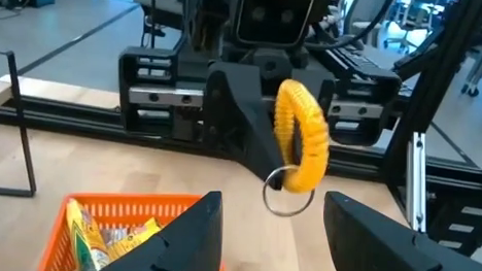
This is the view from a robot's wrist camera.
State the gripper-frame displacement from the fingertips to the yellow crayon packet @ (89, 247). Answer in m. Format: JSON Positive means right and down and forward.

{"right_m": -0.147, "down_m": 0.132, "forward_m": 0.150}

Do we move right or left to line up with the orange basket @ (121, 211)? Format: JSON

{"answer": "left"}

